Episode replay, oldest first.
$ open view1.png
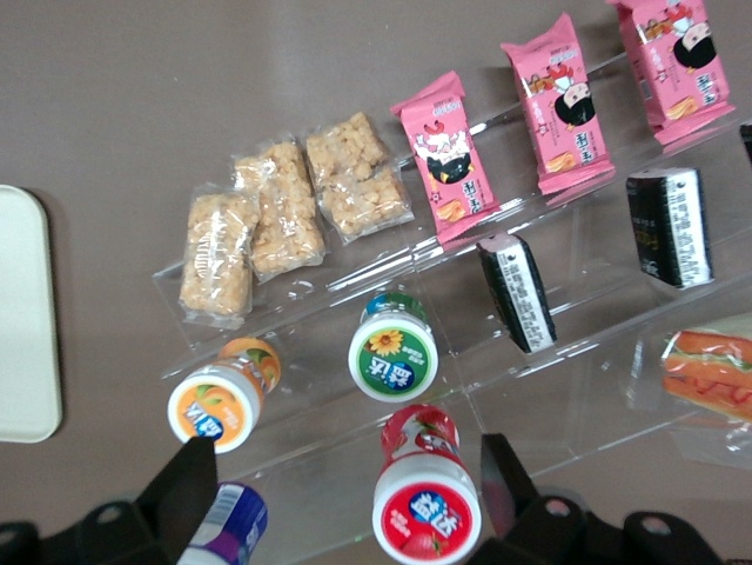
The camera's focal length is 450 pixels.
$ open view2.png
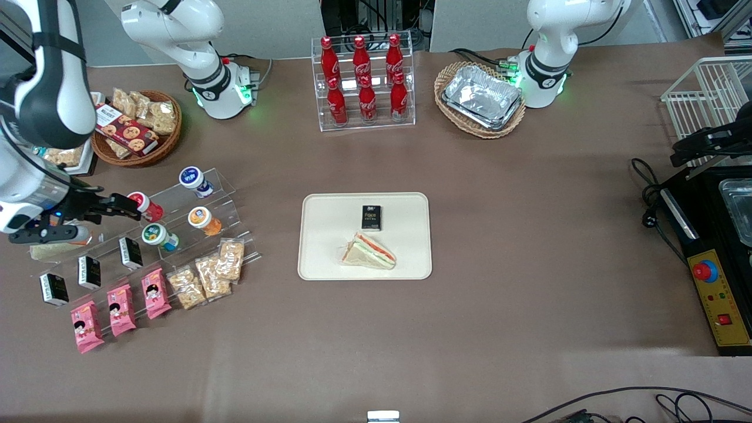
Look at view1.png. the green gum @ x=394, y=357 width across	54 millimeters
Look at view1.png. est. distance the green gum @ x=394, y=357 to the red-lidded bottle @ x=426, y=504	84 millimeters
